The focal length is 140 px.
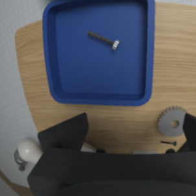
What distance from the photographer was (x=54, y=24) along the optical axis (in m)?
0.15

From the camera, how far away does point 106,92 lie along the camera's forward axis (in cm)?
16.7

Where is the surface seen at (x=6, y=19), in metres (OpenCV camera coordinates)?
(-0.167, -0.129, 0.176)

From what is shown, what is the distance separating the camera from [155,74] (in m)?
0.14

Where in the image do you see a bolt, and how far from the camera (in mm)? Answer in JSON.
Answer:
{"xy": [105, 40], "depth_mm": 136}

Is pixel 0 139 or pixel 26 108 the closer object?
pixel 26 108

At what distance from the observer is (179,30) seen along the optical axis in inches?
4.58

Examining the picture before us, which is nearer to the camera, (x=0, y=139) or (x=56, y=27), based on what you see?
(x=56, y=27)

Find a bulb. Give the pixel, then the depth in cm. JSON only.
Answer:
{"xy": [29, 150], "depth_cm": 22.4}

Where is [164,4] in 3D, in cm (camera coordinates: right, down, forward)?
(6.3, -10.2, 11.1)

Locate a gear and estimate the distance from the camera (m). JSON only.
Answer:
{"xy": [168, 118], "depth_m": 0.148}

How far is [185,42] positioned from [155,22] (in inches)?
1.57

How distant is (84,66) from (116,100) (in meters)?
0.06

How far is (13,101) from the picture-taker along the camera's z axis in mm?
234

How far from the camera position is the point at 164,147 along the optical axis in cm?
17.8

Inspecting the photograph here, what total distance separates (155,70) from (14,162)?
46.5 centimetres

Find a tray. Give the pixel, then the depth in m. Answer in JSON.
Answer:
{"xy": [94, 59], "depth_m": 0.156}

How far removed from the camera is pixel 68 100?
0.540 feet

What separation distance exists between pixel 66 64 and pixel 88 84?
0.128 ft

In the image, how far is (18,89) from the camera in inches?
8.60
